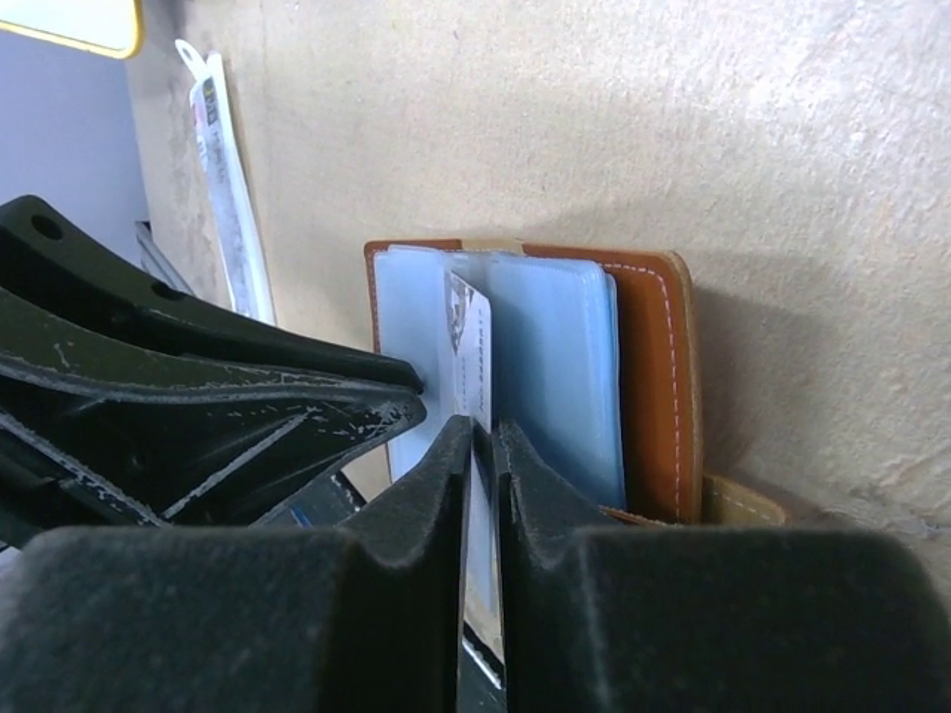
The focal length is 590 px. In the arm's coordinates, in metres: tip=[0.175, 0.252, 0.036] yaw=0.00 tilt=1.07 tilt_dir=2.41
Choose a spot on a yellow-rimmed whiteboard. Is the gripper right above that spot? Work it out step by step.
Yellow-rimmed whiteboard: pixel (94, 25)
Spot straight below the gripper: (552, 406)
Offset right in the picture ≈ -0.364 m
Offset up in the picture ≈ 0.167 m
Picture right, in the arm's axes = (cos(yaw), sin(yaw)) = (cos(0.00), sin(0.00)) = (1.000, 0.000)
Picture up, in the arm's axes = (-sin(yaw), cos(yaw)) = (0.000, 1.000)
Move = offset right × picture right + offset up × picture up = -0.364 × (1.000, 0.000) + 0.167 × (0.000, 1.000) = (-0.364, 0.167) m
Goal = tip + move = (0.175, 0.252) + (-0.364, 0.167) = (-0.189, 0.419) m
Length of the move = √((-0.364)² + 0.167²) = 0.400 m
Lined up (within 0.02 m)? 0.400 ≥ 0.02, so no
